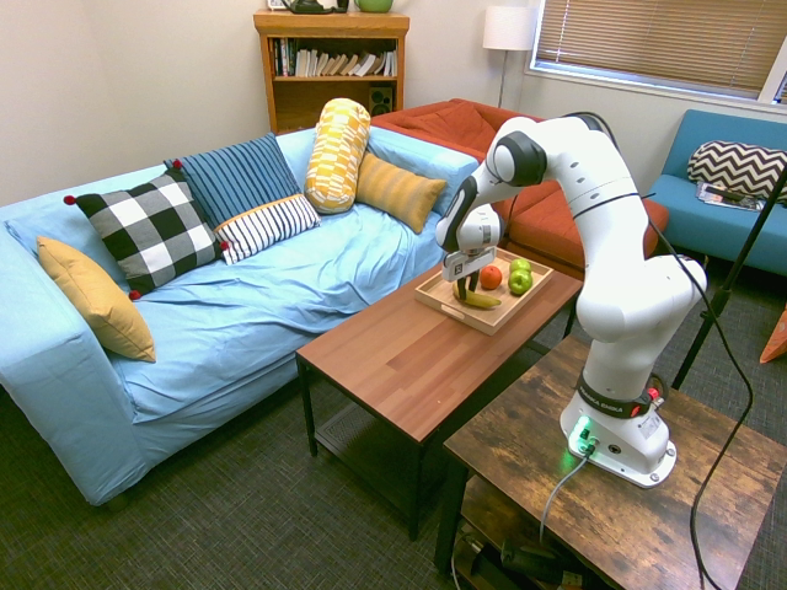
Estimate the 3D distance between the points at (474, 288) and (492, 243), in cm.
24.9
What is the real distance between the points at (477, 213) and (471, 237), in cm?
8.3
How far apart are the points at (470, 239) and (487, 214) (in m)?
0.09
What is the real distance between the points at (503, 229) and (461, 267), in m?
0.19
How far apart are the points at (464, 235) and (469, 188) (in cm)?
15.1
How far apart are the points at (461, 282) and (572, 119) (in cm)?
64.9
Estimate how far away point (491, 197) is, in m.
1.11
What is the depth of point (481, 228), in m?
1.26
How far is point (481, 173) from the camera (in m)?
1.11
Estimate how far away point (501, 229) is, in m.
1.27
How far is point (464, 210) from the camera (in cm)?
116.3
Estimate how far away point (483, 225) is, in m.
1.26
